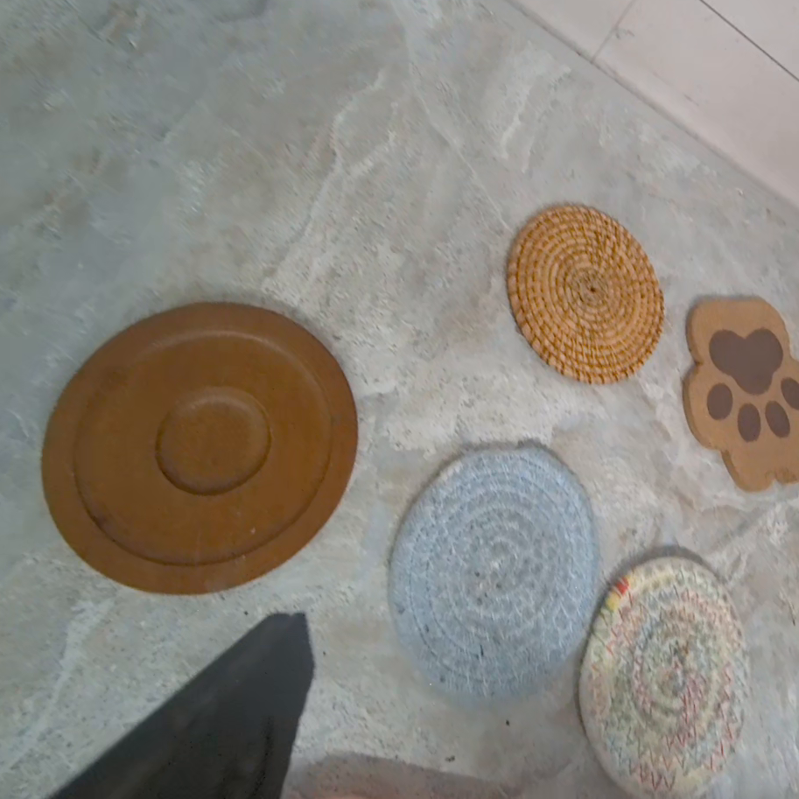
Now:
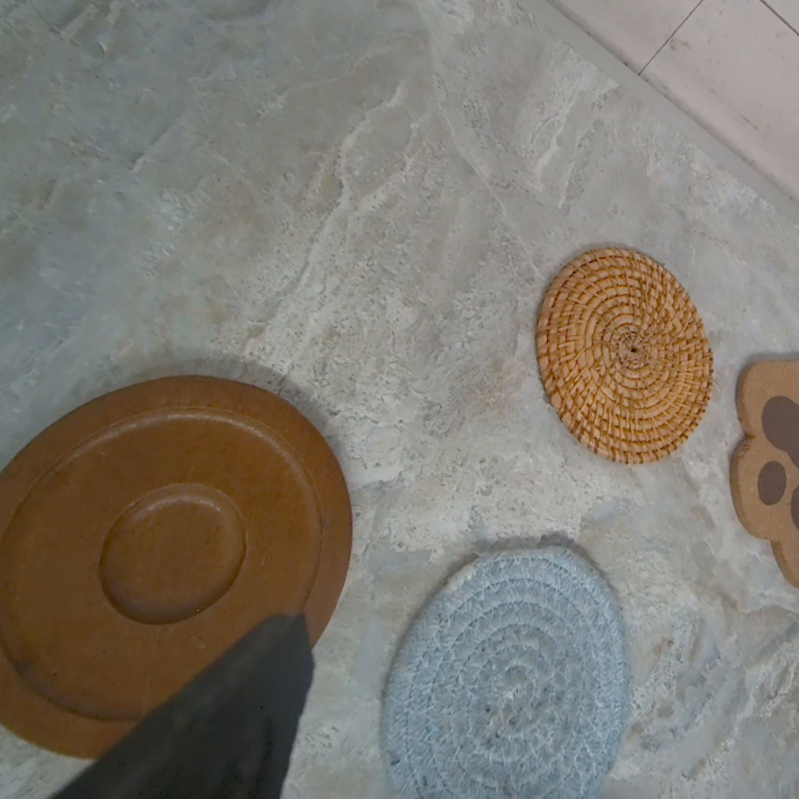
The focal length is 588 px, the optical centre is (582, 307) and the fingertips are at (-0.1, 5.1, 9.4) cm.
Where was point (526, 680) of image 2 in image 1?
[509, 553]
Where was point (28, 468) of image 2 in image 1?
[95, 372]
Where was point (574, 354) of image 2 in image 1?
[540, 292]
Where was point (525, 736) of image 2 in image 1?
[510, 598]
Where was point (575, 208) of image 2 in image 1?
[537, 173]
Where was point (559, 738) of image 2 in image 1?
[539, 601]
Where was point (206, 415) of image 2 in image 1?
[233, 333]
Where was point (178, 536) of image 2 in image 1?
[215, 430]
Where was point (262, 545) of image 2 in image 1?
[284, 438]
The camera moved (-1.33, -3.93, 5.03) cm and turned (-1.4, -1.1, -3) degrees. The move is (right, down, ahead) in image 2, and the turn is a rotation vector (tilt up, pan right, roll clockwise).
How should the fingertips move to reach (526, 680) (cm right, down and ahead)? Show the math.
Match in image 1: (509, 553)
Lens distortion: small
With the camera's turn undone = (509, 553) rotated by (1.4, 1.1, 3) degrees = (509, 532)
Disparity in y = 532 - 680 = -148 px
Pixels from centre = 532 - 307 = 225 px
Depth = (focal length * move down - pixels from centre * move ahead) / disparity = (588 * (-3.93) - 225 * 5.03) / (-148) = (-2310.84 - 1131.75) / (-148) = -3442.59 / (-148) = 23.3 cm
Right of the camera ≈ -2.2 cm
Down from the camera ≈ 13.8 cm
Offset = (right, down, depth) - fingertips = (-2.2, 13.8, 23.3) - (-0.1, 5.1, 9.4) = (-2.1, 8.7, 13.9) cm
Would the fingertips close on that exact spot? no
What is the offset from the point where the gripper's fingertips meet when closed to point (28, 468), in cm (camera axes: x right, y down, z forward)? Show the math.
Match in image 1: (95, 372)
Lens distortion: small
With the camera's turn undone = (95, 372) rotated by (1.4, 1.1, 3) degrees = (112, 332)
Disparity in y = 332 - 468 = -136 px
Pixels from centre = 332 - 307 = 25 px
Depth = (focal length * move down - pixels from centre * move ahead) / disparity = (588 * (-3.93) - 25 * 5.03) / (-136) = (-2310.84 - 125.75) / (-136) = -2436.59 / (-136) = 17.9 cm
Right of the camera ≈ -16.9 cm
Down from the camera ≈ 4.5 cm
Offset = (right, down, depth) - fingertips = (-16.9, 4.5, 17.9) - (-0.1, 5.1, 9.4) = (-16.8, -0.6, 8.5) cm
Would the fingertips close on that exact spot? no
